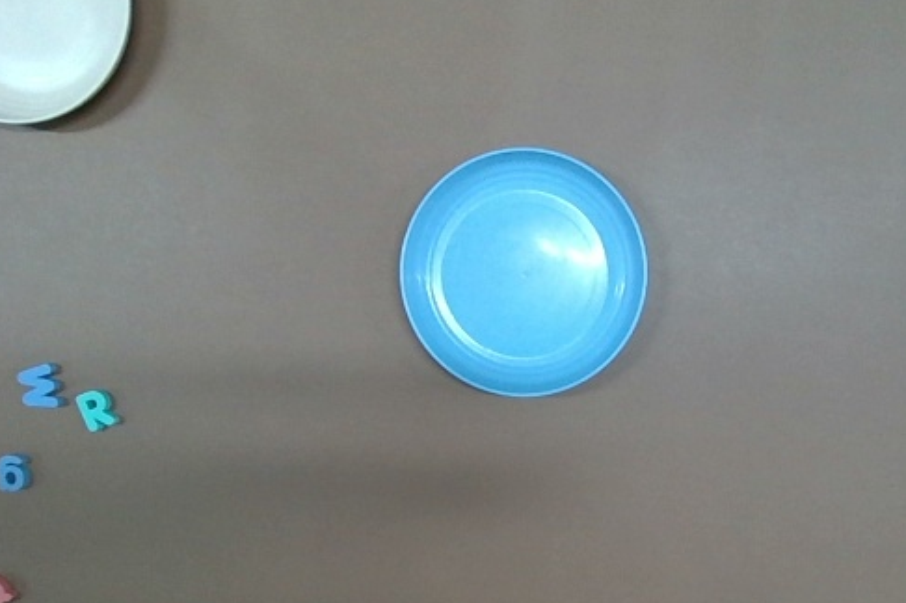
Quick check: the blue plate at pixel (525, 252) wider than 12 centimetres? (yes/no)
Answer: yes
